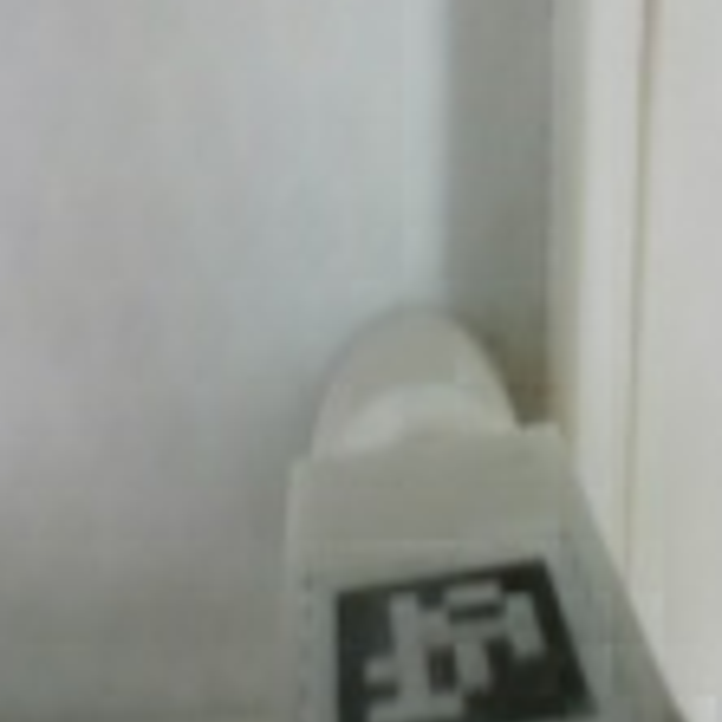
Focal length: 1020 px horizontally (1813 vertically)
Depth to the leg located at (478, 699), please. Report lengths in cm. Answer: 8.1cm
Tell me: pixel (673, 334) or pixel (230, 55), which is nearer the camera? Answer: Pixel (673, 334)
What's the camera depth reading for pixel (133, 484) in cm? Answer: 15.4cm
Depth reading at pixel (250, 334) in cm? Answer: 15.2cm
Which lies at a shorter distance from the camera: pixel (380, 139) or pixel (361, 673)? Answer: Pixel (361, 673)
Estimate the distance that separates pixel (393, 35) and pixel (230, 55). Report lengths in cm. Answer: 2.3cm
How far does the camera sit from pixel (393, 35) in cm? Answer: 14.6cm
